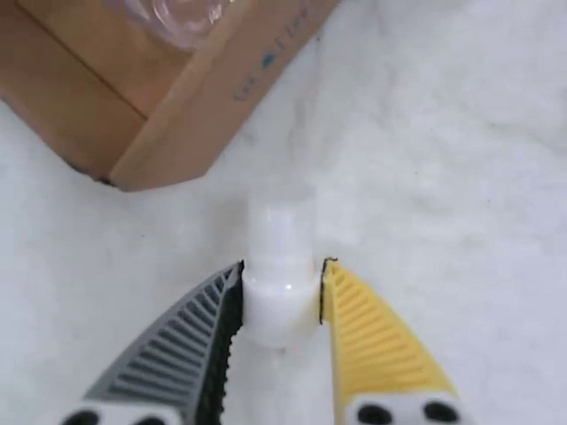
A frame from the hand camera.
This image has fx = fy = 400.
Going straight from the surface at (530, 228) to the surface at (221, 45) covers 11.2 cm.
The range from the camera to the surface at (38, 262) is 17.6 cm.
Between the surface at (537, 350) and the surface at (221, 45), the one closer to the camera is the surface at (221, 45).
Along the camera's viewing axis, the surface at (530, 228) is 13.2 cm out.
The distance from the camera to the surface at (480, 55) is 13.0 cm.
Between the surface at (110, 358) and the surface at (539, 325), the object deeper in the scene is the surface at (110, 358).
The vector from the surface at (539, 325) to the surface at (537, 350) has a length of 0.9 cm.
